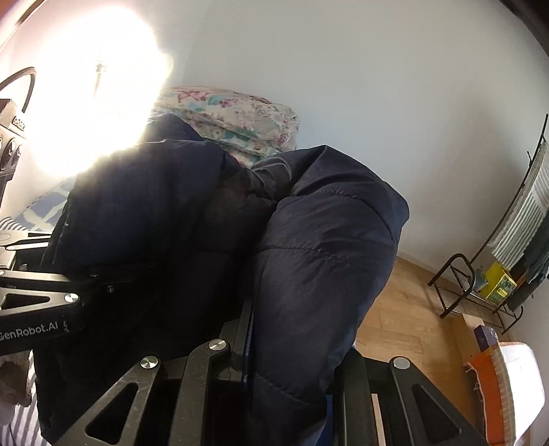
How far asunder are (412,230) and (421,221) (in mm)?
96

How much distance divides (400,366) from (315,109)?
119.5cm

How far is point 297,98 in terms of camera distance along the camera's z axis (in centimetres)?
103.0

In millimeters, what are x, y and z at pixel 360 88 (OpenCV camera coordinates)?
(435, -697, 932)

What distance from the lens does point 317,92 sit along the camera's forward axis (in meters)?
0.990

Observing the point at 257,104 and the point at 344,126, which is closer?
the point at 257,104

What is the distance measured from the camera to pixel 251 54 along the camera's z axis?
35.55 inches

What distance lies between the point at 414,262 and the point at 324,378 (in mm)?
1896

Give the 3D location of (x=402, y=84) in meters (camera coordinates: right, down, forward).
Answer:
(0.664, -0.739, 0.861)

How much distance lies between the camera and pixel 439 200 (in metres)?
1.189

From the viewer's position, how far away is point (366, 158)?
1.159m

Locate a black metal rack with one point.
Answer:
(471, 273)

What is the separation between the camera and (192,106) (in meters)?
0.714

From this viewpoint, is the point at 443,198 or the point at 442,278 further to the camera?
the point at 442,278

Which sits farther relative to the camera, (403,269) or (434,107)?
(403,269)

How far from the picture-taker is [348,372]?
5.8 centimetres

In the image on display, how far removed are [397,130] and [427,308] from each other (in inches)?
45.99

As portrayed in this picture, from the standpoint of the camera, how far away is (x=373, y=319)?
3.223 ft
